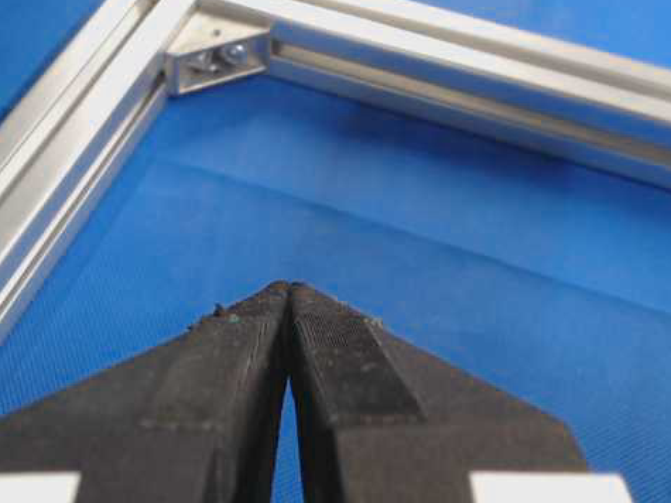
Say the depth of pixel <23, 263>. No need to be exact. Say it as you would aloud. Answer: twenty-six centimetres
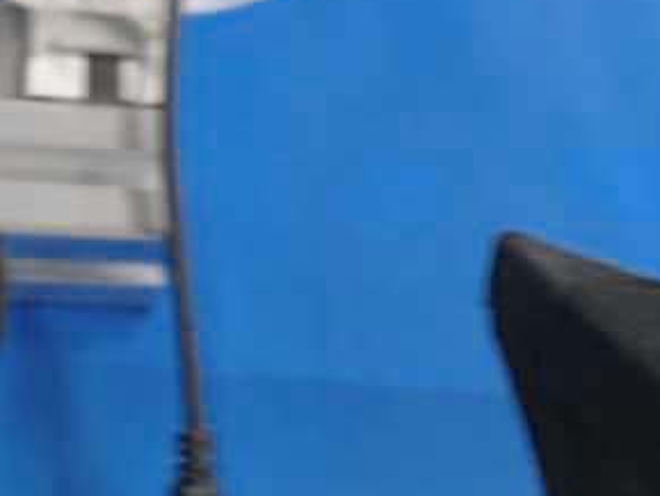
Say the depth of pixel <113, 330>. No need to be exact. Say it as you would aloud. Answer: twenty-eight centimetres
